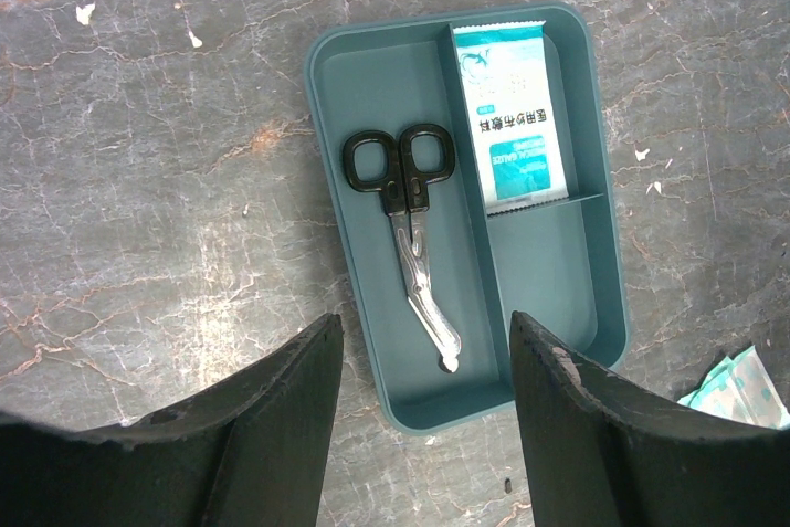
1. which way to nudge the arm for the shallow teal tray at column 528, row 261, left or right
right
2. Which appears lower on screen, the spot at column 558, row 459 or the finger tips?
the spot at column 558, row 459
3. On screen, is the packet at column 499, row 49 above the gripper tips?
yes
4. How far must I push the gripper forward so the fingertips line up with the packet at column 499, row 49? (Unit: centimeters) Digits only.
17.8
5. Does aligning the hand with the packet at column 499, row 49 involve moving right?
yes
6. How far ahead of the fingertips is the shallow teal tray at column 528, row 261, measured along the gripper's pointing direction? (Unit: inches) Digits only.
4.3
